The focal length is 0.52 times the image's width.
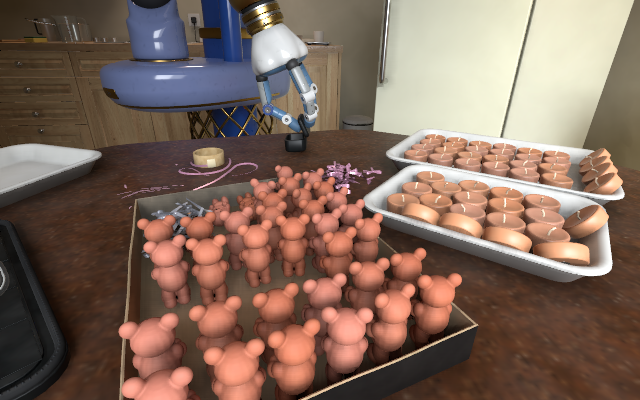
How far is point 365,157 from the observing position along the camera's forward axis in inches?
22.18

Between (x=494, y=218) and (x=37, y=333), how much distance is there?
1.213 ft

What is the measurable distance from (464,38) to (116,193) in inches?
48.16

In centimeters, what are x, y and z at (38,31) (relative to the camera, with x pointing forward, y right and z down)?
(243.2, -199.9, -119.7)

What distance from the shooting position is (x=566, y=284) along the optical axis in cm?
27.6

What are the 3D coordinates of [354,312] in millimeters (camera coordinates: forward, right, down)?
(175, 18, 57)

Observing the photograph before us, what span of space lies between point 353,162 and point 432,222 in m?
0.245

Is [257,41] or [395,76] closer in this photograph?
[257,41]

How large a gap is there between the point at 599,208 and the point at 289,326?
0.312 m

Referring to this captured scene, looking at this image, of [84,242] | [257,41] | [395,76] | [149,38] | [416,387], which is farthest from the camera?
[395,76]

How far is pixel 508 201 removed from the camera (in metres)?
0.363

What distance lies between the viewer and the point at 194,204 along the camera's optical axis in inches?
13.63

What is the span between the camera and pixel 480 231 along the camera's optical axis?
0.298 m

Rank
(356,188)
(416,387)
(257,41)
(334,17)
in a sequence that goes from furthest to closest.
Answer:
(334,17) → (257,41) → (356,188) → (416,387)

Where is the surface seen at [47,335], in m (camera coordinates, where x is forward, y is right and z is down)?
(0.215, -0.171, 0.085)

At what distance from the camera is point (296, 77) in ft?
1.657

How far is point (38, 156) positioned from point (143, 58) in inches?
18.00

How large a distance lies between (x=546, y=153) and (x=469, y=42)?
857mm

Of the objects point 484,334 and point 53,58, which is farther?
point 53,58

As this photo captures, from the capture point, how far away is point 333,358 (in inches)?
7.02

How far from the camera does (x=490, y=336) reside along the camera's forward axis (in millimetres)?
227

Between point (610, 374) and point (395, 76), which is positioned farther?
point (395, 76)

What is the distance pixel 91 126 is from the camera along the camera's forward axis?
2.194 metres
